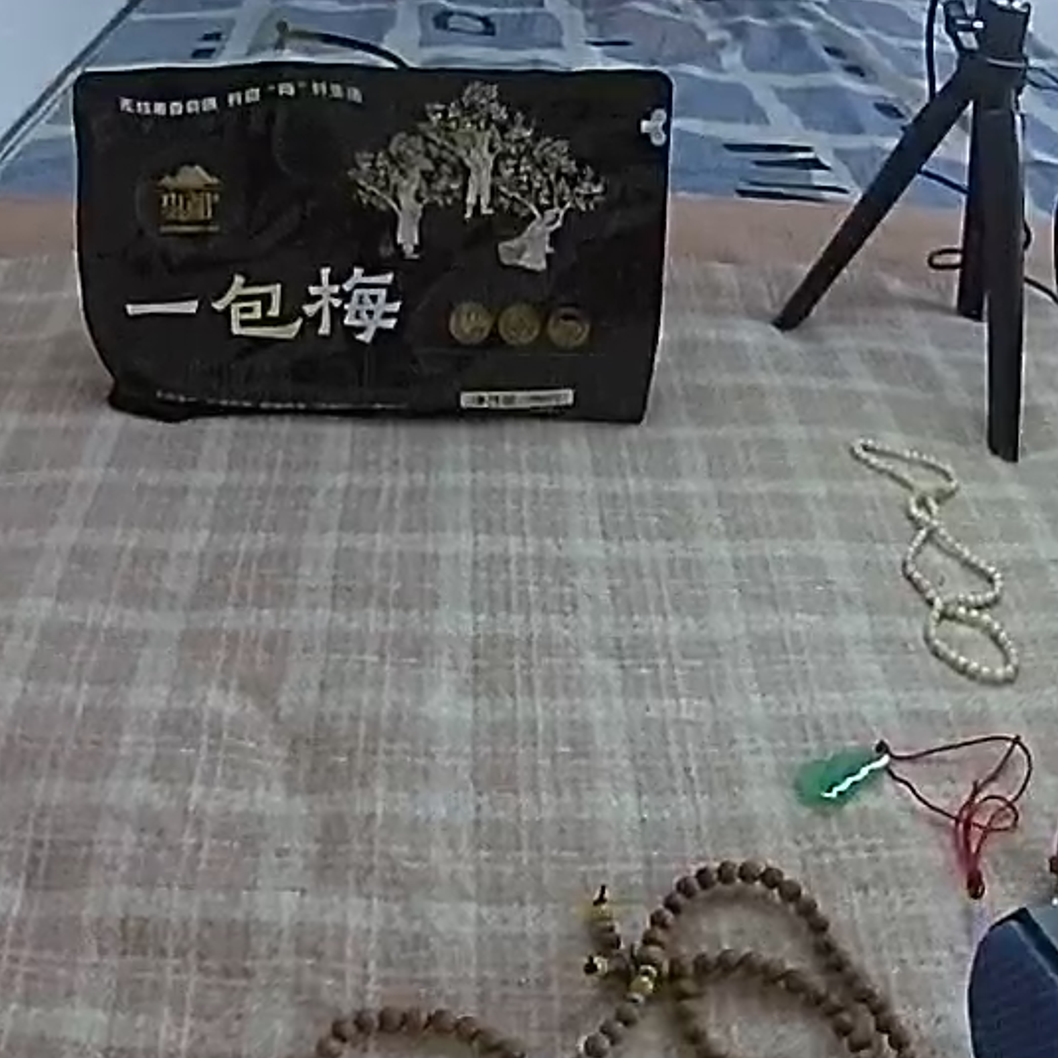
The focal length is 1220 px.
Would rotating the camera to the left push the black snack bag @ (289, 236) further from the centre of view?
no
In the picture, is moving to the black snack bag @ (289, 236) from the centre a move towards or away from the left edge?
towards
